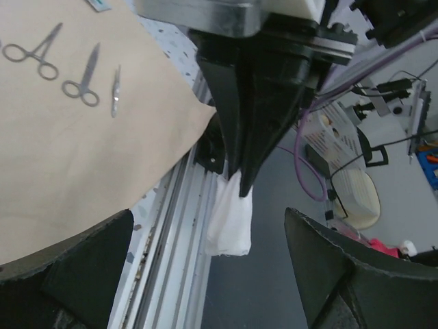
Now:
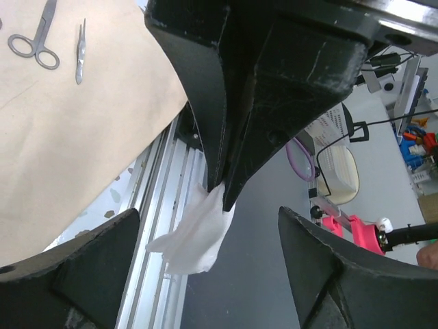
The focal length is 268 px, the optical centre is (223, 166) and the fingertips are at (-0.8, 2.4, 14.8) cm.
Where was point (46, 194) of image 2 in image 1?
[86, 208]
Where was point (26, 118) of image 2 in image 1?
[73, 145]
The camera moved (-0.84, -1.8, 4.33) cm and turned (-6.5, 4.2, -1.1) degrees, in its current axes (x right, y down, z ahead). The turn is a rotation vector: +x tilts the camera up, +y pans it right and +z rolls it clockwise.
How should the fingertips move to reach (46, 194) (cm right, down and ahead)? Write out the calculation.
In image 1: (86, 208)
Lens distortion: small
Without the rotation = (86, 208) rotated by (6.5, -4.2, 1.1) degrees = (61, 175)
Shift in y = 175 − 194 = -19 px
Pixels from centre = 175 − 166 = 9 px
Depth = (focal length × move down − pixels from centre × move ahead) ÷ shift = (268 × (-1.8) − 9 × 4.33) ÷ (-19) = (-482.4 − 38.97) ÷ (-19) = -521.37 ÷ (-19) = 27.4 cm
Right of the camera ≈ -18.4 cm
Down from the camera ≈ 2.9 cm
From the fingertips = (right, down, depth) − fingertips = (-18.4, 2.9, 27.4) − (-0.8, 2.4, 14.8) = (-17.6, 0.5, 12.6) cm
Would the fingertips close on that exact spot? no
